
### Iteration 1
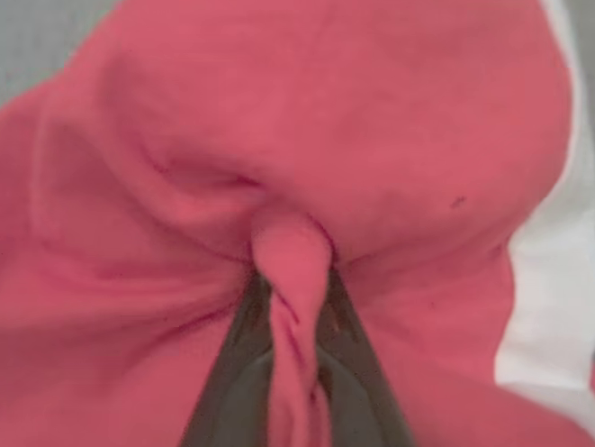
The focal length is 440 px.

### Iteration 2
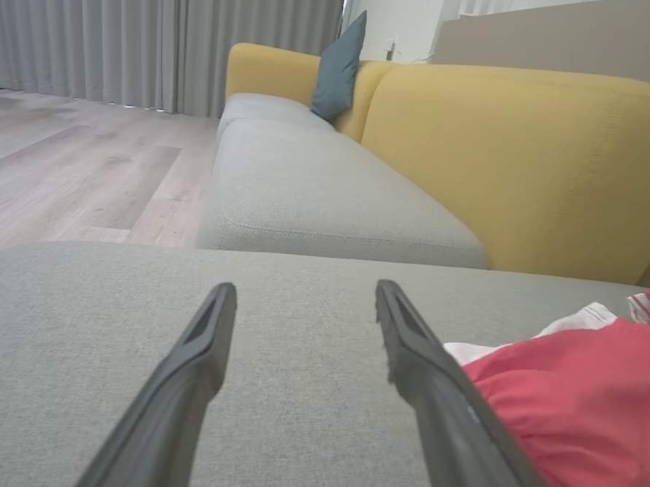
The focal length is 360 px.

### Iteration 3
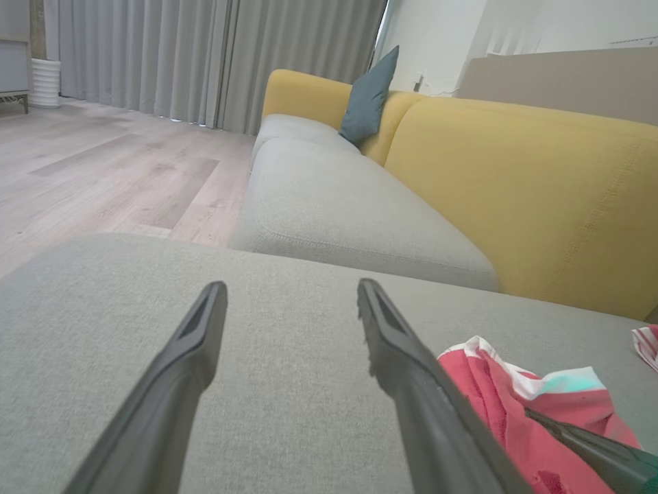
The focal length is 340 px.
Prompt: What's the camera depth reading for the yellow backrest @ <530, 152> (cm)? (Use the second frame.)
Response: 71.7 centimetres

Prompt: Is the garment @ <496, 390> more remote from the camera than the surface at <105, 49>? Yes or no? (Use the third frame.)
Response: No

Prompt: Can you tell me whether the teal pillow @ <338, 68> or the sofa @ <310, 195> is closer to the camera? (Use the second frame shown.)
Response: The sofa

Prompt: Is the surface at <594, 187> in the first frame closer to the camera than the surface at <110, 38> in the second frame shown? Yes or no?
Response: Yes

